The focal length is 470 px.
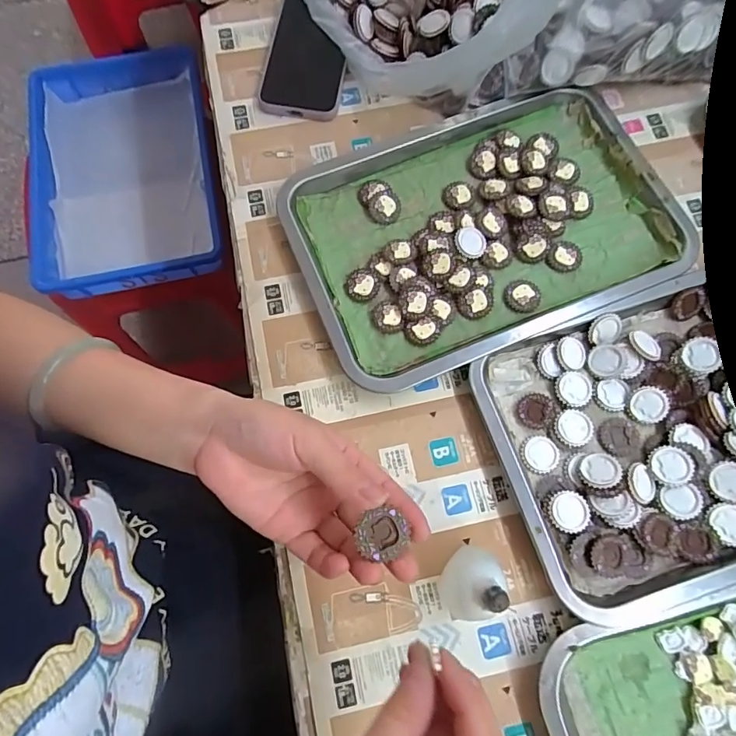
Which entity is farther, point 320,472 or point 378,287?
point 378,287

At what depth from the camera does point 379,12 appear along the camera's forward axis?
0.445 m

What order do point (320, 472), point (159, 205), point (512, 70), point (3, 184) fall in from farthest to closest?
point (3, 184) > point (159, 205) > point (512, 70) > point (320, 472)

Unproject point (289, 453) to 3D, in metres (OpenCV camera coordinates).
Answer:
(-0.041, 0.045, 0.246)

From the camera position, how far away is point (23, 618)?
159 millimetres

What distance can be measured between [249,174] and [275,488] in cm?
30.4

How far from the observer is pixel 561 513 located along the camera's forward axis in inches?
12.98

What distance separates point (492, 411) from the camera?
1.149ft

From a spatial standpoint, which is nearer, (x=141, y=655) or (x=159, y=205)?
(x=141, y=655)

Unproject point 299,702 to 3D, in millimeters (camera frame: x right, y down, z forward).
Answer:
(-46, 225, 315)

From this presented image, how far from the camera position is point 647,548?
12.72 inches

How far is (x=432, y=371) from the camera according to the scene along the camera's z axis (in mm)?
357

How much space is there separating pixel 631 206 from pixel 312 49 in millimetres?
328

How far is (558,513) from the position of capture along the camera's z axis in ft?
1.082

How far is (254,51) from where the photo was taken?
47.1cm

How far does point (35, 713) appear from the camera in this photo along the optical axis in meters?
0.155

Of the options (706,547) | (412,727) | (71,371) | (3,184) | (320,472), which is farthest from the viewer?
(3,184)

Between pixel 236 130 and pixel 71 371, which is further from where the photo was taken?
pixel 236 130

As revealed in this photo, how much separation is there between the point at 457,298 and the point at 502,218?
8.7cm

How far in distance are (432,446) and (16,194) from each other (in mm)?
1499

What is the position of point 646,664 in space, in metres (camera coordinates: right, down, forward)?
(0.188, 0.199, 0.316)

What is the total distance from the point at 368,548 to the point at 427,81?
0.369m

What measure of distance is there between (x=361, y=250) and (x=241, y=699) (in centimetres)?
38.7
